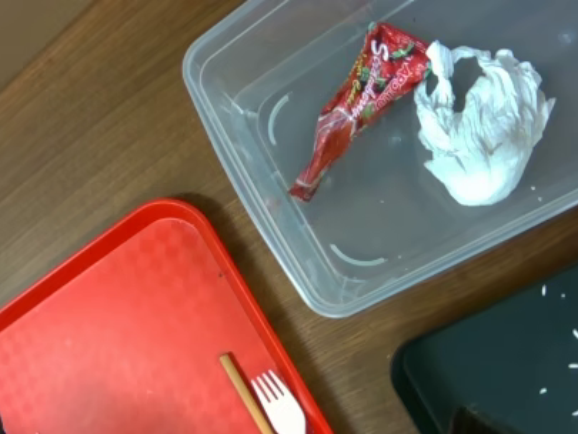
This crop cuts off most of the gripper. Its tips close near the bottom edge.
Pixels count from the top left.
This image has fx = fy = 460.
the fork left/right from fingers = right 44mm
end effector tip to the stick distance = 279mm
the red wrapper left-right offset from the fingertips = right 114mm
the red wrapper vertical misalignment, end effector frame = up 54mm
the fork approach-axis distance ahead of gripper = 199mm
